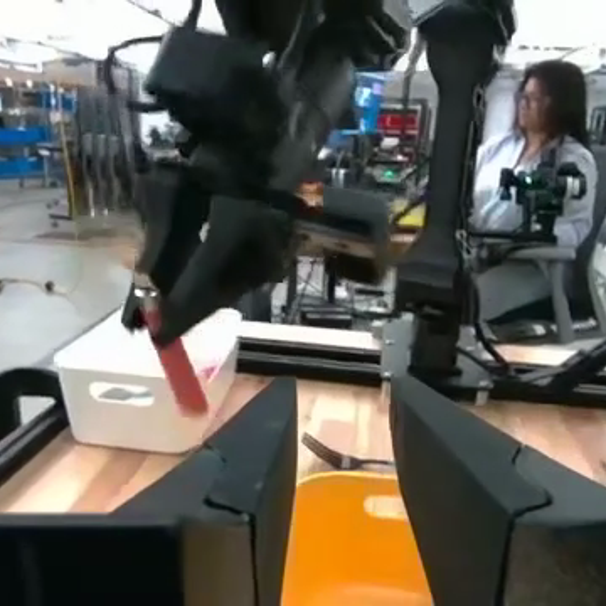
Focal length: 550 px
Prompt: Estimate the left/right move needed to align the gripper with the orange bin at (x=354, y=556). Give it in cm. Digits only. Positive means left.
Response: -2.4

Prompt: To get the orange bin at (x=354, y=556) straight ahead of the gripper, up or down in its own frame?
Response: down

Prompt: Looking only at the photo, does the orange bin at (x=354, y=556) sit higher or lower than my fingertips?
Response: lower

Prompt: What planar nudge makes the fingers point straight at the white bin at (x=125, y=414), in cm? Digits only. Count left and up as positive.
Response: 16.7, -20.0

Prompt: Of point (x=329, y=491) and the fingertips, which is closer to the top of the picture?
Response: the fingertips

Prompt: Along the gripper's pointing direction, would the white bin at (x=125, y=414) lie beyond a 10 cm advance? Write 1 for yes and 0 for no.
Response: 1

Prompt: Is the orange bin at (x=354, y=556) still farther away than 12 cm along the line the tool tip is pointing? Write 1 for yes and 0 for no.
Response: 1

